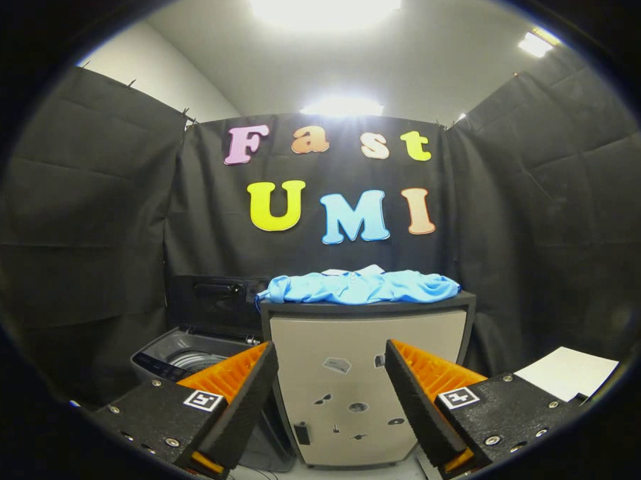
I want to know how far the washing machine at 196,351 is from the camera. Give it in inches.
~25.1 in
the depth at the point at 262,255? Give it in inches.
~47.2 in
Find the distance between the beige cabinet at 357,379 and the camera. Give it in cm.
~38.5 cm
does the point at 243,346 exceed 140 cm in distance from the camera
no
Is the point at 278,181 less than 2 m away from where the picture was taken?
yes
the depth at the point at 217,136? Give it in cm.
~127.7 cm
